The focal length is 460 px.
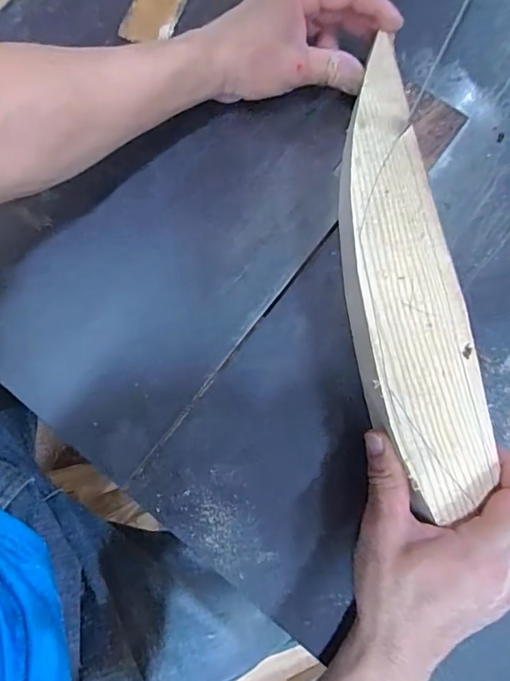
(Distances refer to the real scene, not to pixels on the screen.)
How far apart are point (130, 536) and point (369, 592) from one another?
0.286 metres

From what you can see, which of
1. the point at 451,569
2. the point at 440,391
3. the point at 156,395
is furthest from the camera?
the point at 156,395

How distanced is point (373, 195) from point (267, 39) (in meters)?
0.132

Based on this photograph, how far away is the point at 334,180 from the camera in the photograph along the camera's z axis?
14.11 inches

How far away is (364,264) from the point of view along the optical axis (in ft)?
0.994

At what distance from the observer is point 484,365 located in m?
0.336

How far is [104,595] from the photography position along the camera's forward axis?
0.410 meters

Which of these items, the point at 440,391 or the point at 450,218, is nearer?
the point at 440,391

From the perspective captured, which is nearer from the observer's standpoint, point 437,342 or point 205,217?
point 437,342

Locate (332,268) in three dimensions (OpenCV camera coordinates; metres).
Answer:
(0.058, -0.054, 0.344)

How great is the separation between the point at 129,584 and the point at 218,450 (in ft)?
0.678

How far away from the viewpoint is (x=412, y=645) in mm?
247

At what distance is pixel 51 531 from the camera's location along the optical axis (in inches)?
15.76

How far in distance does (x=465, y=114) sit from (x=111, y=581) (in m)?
0.508

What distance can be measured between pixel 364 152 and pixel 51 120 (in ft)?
0.667

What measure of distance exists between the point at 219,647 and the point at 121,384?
0.924ft

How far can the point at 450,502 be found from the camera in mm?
276

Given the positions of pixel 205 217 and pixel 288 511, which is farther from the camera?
pixel 205 217

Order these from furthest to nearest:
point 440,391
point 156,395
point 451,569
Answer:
point 156,395
point 440,391
point 451,569

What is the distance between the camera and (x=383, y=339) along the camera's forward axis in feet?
0.967

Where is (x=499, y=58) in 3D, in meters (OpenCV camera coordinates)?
(0.206, -0.238, 0.385)

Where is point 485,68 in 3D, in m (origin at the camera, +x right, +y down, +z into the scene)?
(0.193, -0.228, 0.382)

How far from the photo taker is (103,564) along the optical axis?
431mm
